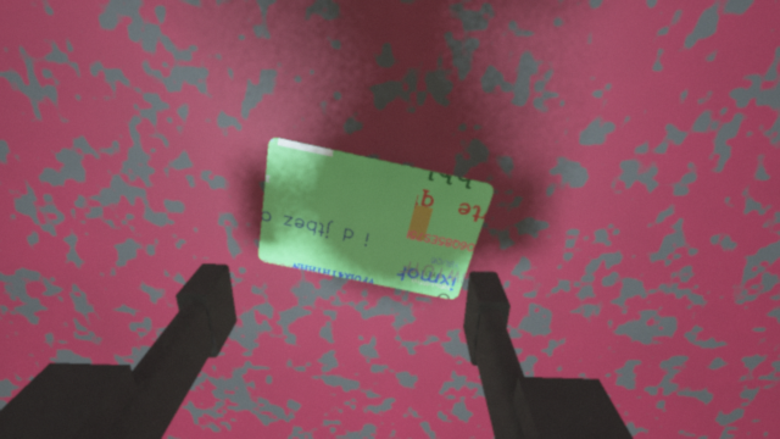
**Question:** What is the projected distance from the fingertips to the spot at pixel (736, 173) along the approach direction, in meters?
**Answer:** 0.040 meters

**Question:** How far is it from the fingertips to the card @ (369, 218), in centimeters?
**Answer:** 4.4 centimeters

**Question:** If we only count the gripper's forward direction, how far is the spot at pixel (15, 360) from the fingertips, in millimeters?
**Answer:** 50 millimeters

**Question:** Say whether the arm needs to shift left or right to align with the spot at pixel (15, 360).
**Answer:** left

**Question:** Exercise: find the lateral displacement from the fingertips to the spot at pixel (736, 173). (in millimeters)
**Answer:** 139 millimeters right

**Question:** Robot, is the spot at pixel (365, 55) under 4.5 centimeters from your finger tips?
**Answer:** no

